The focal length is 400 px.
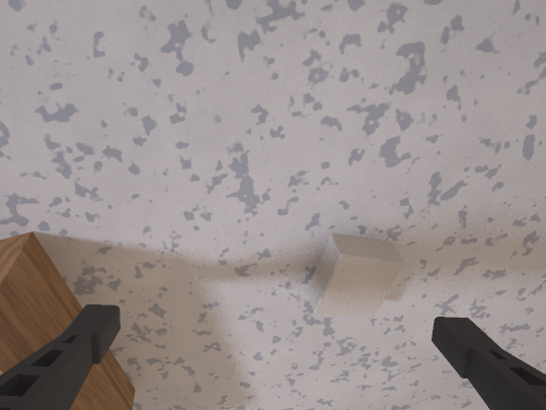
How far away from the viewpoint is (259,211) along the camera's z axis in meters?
0.13

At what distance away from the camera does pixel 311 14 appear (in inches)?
4.09

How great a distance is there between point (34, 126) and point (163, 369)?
113mm

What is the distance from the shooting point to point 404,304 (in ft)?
0.55

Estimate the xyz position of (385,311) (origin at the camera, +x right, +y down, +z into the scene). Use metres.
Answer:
(0.045, 0.043, 0.169)

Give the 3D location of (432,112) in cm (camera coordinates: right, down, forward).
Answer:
(4.7, -2.8, 12.4)

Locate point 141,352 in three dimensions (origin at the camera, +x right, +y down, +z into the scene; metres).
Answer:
(-0.054, 0.060, 0.161)

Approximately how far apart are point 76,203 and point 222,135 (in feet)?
0.17

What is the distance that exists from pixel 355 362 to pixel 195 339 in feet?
0.24

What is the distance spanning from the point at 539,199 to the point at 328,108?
8.7cm

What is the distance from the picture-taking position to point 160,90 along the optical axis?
0.11 metres

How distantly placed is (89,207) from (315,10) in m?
0.09

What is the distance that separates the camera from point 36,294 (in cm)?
11.8

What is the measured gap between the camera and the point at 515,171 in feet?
0.46

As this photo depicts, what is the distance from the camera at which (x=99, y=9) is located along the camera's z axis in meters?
0.09

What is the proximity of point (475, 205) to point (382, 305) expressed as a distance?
0.05m

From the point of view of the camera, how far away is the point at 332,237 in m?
0.14

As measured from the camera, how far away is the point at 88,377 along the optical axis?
5.36 inches
